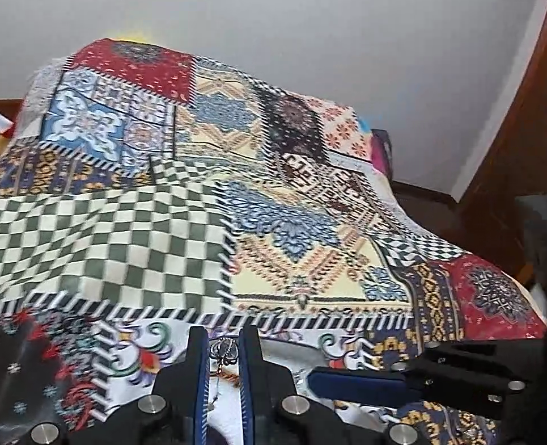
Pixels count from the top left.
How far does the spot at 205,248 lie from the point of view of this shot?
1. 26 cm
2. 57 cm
1. 26 cm

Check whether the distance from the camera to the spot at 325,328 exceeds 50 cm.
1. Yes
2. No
2. No

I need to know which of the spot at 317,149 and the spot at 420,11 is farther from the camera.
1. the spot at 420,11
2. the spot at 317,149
1. the spot at 420,11

